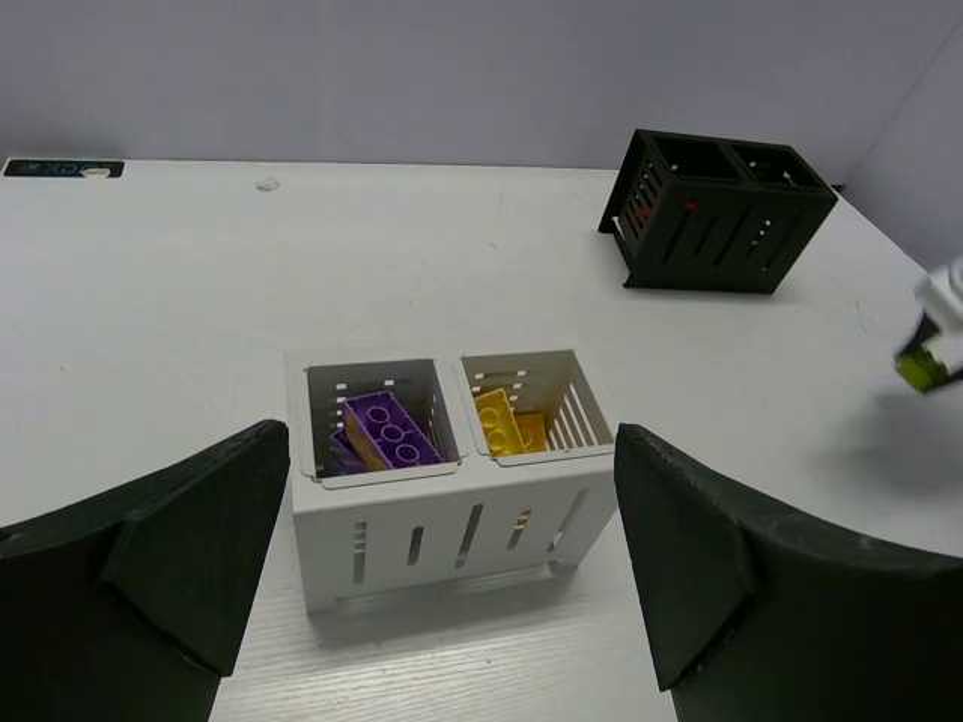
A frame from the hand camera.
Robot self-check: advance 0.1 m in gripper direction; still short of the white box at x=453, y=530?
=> Nope.
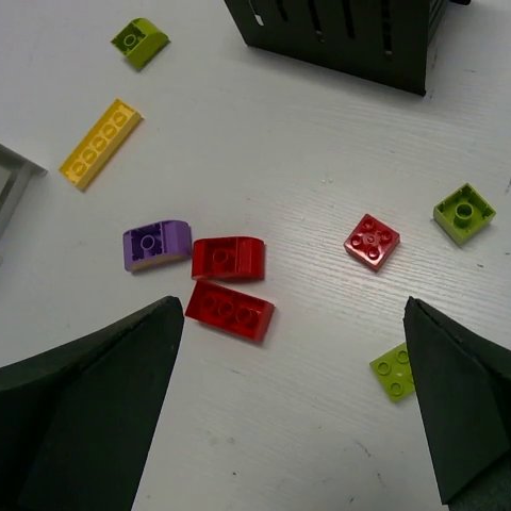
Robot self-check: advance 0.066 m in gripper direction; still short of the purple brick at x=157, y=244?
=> Yep.
